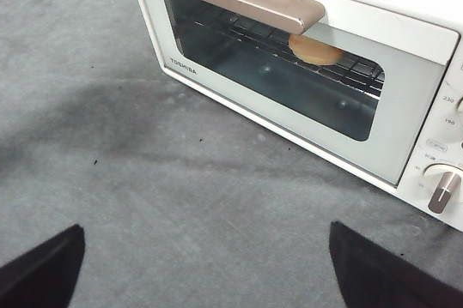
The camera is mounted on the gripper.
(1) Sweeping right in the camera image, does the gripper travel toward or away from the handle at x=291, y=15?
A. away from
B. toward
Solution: B
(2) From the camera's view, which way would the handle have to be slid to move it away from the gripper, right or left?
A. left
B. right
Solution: B
